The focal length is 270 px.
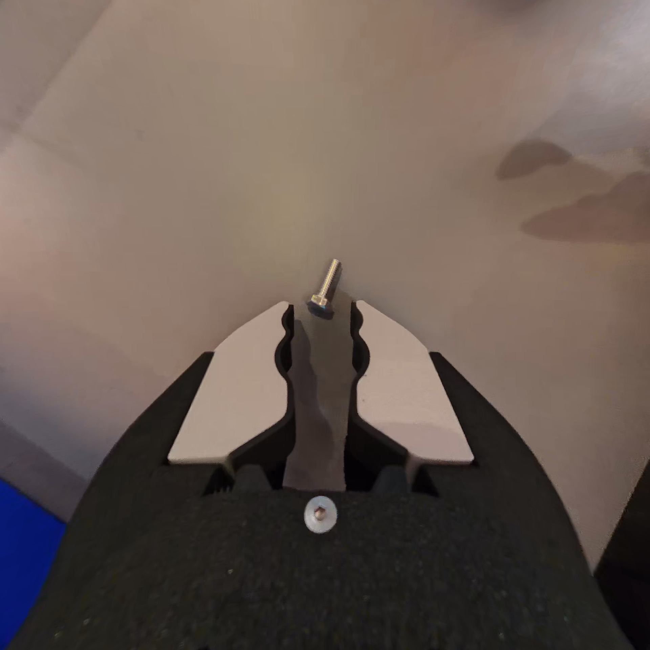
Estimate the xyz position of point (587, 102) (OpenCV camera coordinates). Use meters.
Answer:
(0.163, -0.138, 0.169)

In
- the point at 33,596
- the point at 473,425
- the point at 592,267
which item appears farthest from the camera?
the point at 592,267

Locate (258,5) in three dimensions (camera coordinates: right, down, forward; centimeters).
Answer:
(-4.2, -20.4, 17.4)

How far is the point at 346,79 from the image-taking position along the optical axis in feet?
0.559

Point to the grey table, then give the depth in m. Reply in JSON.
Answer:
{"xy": [246, 175], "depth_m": 0.166}

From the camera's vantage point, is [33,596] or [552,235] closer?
[33,596]

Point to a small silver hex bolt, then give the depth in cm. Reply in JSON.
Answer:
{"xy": [325, 286], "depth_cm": 15.5}

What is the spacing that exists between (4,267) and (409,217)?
0.797ft

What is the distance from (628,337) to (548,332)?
0.046 metres

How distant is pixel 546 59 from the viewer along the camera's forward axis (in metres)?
0.171

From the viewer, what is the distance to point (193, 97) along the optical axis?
16.9 cm

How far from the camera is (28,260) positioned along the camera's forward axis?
0.162m

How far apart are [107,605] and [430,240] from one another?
7.12 inches

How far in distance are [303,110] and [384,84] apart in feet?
0.175

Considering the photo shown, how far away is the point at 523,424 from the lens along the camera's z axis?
155 millimetres

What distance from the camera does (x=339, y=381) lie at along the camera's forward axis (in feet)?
0.516

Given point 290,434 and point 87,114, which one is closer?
point 290,434

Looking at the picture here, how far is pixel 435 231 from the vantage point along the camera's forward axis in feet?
0.537

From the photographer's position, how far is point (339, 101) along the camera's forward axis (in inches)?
6.67
